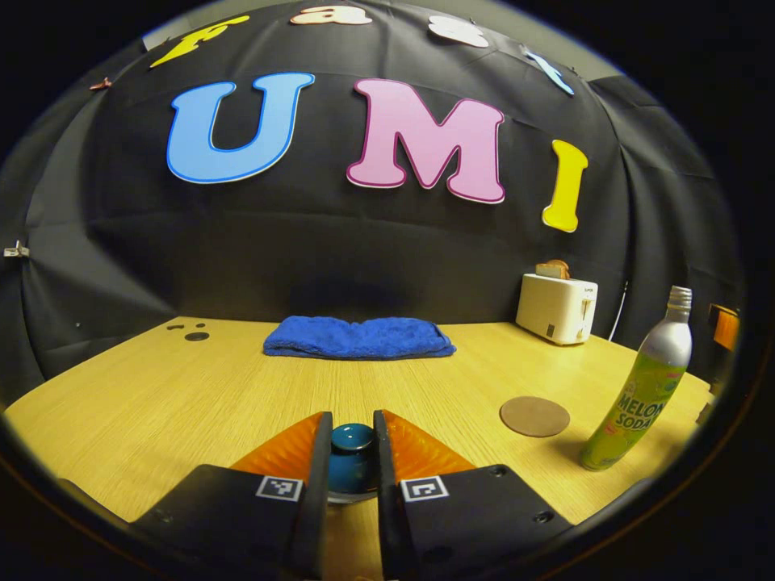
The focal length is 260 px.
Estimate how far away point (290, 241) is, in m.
0.490
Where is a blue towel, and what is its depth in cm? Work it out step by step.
Location: (395, 337)
Edges: (267, 337), (449, 339)
Size in the image = √((449 - 267)² + (339 - 337)²) = 182 px
Physical size ≈ 32.5 cm
Depth = focal length × physical size / size in the image = 260 × 32.5 / 182 = 46.4 cm
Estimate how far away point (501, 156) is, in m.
0.441
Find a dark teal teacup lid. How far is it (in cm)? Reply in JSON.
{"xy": [352, 438], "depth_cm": 11.3}
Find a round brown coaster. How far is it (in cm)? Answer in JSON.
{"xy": [535, 416], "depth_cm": 21.2}
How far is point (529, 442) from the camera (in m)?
0.174
